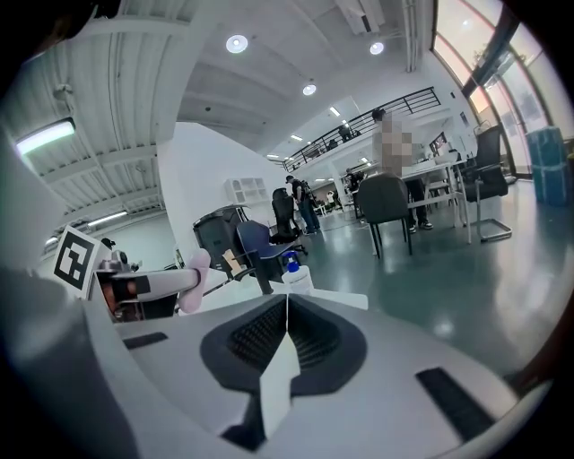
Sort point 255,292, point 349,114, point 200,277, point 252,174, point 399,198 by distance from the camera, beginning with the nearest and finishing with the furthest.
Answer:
point 200,277 → point 255,292 → point 399,198 → point 252,174 → point 349,114

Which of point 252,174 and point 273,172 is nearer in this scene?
point 252,174

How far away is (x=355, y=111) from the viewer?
4612mm

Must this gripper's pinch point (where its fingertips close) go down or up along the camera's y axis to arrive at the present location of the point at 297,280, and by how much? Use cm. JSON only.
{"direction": "down", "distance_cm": 7.5}

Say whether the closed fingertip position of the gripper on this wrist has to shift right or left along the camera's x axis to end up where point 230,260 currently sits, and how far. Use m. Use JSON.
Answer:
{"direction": "left", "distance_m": 0.235}

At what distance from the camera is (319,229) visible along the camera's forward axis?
3390 millimetres

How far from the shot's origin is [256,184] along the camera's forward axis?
306.4 centimetres

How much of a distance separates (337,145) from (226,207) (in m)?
5.210

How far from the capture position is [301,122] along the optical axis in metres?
5.164

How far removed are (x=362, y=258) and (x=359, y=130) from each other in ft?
17.408

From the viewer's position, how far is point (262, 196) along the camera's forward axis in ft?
10.259

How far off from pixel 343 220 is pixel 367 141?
301.5 centimetres

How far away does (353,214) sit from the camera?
3.940m

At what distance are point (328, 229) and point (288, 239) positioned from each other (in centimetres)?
151.7

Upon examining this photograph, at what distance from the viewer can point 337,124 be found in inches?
220.67

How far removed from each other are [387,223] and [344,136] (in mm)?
4286

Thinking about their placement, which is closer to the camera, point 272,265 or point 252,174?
point 272,265

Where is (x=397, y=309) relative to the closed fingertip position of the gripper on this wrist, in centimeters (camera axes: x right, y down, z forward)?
(64.2, 41.7, 47.3)

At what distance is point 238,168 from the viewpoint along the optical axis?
9.474ft

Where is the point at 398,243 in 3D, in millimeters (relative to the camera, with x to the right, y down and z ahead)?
(1260, 172, 1277)

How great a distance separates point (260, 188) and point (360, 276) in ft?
9.135

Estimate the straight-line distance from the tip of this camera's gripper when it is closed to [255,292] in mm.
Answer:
472

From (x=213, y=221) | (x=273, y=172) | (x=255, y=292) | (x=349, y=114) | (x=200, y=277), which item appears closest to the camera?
(x=200, y=277)

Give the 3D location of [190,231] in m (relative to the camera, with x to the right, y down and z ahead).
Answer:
(-1.185, 0.043, 1.450)

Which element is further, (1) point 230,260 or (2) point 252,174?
(2) point 252,174

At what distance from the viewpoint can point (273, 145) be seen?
21.413ft

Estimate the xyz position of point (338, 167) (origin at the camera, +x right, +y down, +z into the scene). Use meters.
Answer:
(2.169, -2.599, 5.263)
